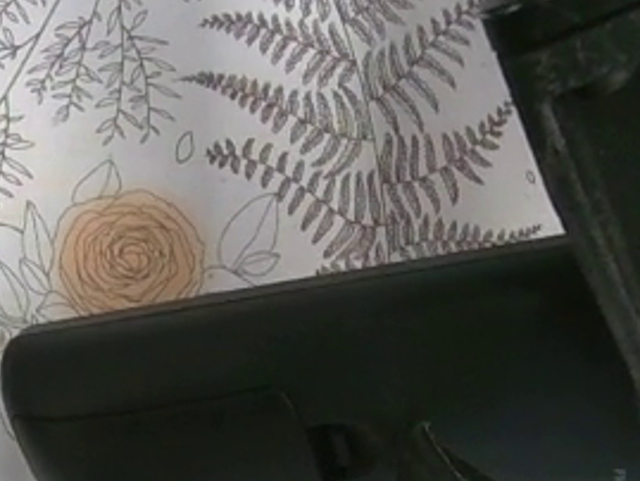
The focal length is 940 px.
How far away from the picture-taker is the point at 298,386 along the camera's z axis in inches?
5.86

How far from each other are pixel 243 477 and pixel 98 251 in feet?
0.346

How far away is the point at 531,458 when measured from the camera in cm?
14.9

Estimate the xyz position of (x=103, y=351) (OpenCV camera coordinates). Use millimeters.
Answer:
(-38, 19, 159)

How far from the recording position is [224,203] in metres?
0.256

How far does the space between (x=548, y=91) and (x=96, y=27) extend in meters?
0.185

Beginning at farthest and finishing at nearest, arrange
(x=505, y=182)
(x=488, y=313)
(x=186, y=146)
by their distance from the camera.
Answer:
(x=505, y=182) > (x=186, y=146) > (x=488, y=313)

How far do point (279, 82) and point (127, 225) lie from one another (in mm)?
61

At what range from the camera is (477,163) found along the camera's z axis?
28.3cm

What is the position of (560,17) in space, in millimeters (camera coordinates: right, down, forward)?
(23, -21, 96)

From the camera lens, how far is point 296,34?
10.88 inches

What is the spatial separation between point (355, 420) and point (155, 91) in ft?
0.459

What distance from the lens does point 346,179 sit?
0.269 metres

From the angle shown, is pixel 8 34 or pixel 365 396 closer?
pixel 365 396

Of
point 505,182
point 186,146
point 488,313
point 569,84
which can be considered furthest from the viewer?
point 505,182

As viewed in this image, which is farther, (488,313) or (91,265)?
(91,265)

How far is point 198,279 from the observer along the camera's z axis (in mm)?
248

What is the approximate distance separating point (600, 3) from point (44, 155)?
18.0cm

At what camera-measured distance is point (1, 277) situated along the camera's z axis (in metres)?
0.233

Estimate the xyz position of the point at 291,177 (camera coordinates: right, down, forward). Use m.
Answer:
(-0.008, -0.017, 0.264)

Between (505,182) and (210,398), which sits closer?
(210,398)

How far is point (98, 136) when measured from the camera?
250 millimetres

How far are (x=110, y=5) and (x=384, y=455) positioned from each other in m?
0.164
